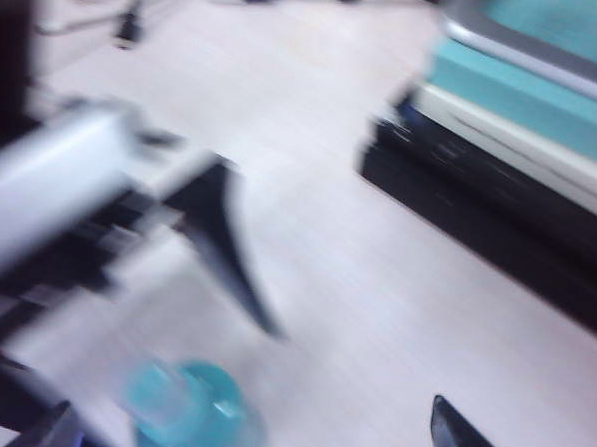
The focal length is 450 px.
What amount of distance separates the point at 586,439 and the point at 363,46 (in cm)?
36.3

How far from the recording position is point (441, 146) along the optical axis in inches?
11.81

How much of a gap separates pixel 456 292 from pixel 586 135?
0.382ft

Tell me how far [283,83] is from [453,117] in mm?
183

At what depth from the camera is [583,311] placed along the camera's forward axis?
270mm

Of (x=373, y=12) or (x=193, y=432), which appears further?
(x=373, y=12)

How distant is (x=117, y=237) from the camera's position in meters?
0.196

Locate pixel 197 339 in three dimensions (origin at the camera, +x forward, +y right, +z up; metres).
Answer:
(0.289, -0.064, -0.074)

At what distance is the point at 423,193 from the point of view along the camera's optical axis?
0.314 meters

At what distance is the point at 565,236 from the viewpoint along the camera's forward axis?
0.266 meters

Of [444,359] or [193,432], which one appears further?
[444,359]

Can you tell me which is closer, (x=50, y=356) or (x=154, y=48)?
(x=50, y=356)

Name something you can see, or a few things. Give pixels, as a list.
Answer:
- sprayer (190,421)

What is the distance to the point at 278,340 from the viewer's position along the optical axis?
0.285 m

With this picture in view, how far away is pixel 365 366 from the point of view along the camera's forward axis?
272 mm

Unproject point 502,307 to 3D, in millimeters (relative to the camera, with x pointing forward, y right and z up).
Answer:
(286, 128, -53)

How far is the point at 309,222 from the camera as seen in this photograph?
333mm

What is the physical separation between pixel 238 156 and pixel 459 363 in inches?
8.93
